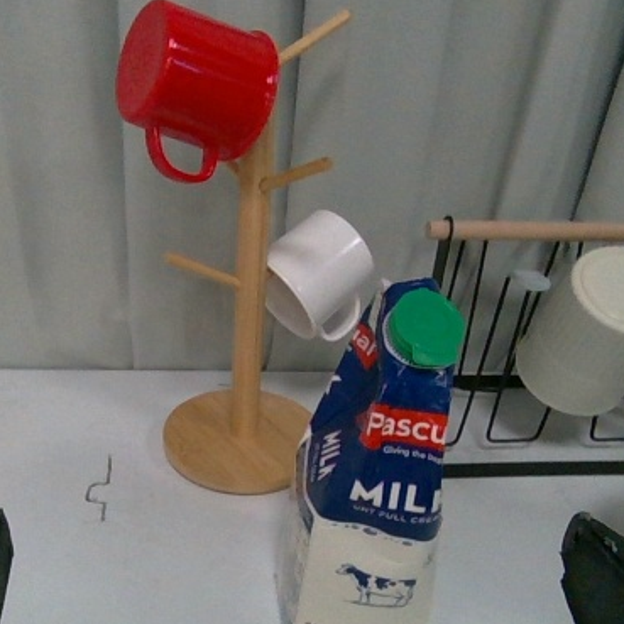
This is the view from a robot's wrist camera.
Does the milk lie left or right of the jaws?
right
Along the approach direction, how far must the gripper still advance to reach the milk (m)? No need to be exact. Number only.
0.15
